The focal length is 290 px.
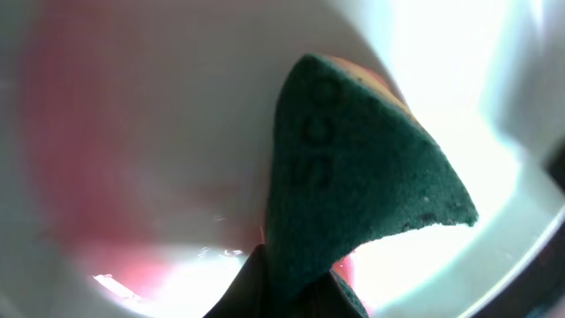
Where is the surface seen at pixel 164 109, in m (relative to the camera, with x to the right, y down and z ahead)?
(-0.036, -0.015, 0.087)

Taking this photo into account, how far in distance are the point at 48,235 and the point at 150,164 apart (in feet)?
0.124

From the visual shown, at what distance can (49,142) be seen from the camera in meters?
0.079

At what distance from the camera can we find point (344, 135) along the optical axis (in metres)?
0.075

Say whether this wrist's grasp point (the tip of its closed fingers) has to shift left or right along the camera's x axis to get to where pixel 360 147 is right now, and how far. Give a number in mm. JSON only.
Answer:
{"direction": "right", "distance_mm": 21}

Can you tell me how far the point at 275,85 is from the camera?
9.1 centimetres

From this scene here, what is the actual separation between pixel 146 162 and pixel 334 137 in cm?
5.9

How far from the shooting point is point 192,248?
103 millimetres

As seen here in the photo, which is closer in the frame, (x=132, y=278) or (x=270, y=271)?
(x=270, y=271)

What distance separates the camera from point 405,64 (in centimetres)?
10.3

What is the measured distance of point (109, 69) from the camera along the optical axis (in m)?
0.078

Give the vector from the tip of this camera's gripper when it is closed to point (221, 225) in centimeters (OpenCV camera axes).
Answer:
(-2.2, -1.0, 0.8)

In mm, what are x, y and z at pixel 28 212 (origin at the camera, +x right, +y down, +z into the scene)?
(-75, 16, 83)

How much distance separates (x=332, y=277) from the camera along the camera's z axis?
77 mm

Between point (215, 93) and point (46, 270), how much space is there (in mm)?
79

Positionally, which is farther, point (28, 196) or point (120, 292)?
point (120, 292)

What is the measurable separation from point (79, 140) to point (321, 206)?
7.2 cm

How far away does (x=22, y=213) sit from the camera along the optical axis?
83 millimetres

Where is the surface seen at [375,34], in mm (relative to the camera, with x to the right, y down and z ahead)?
(30, -42, 95)

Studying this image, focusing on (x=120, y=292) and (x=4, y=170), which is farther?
(x=120, y=292)

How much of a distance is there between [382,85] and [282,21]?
4.1cm

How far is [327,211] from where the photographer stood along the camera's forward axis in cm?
7.6

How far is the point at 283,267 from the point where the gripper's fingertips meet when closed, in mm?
21

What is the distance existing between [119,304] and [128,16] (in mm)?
97
